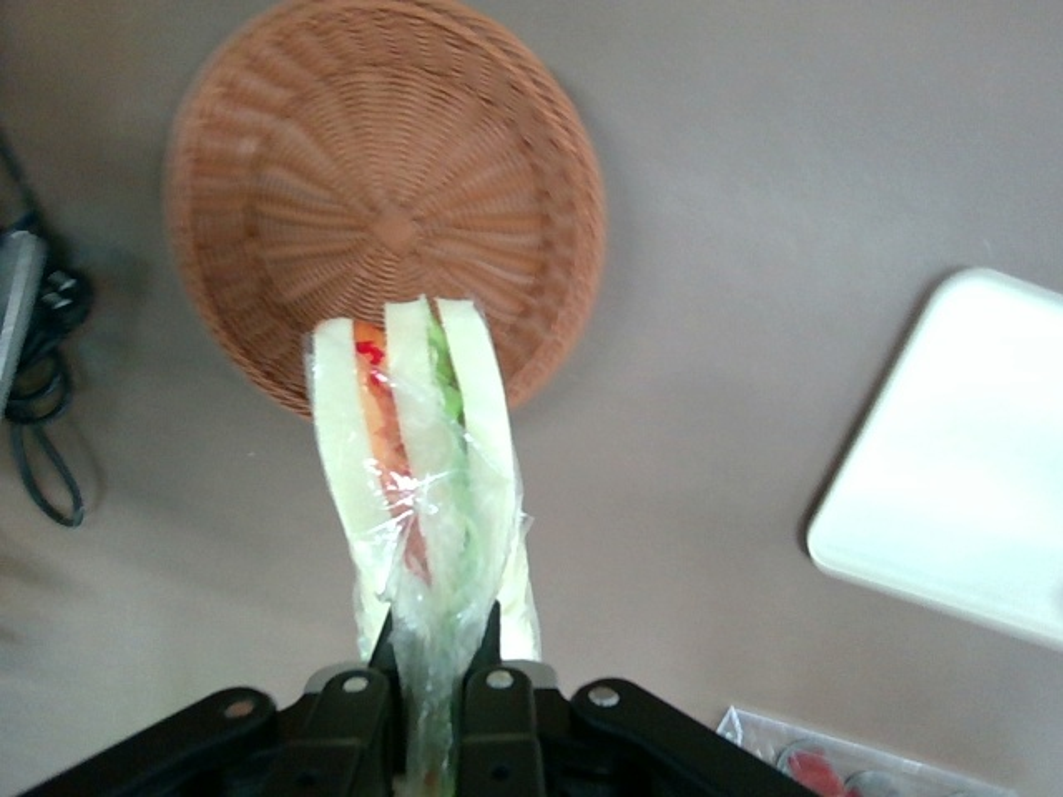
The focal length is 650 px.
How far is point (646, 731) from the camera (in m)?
0.099
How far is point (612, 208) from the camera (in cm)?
47.0
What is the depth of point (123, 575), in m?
0.591
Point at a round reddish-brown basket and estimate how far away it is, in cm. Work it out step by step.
Location: (374, 153)
Endpoints: (169, 215), (602, 191)
Size in the image = √((602 − 169)² + (215 − 191)²) = 434 px
Real size ≈ 28.7 cm
Distance from the camera = focal length × real size / size in the image = 650 × 28.7 / 434 = 43.0 cm
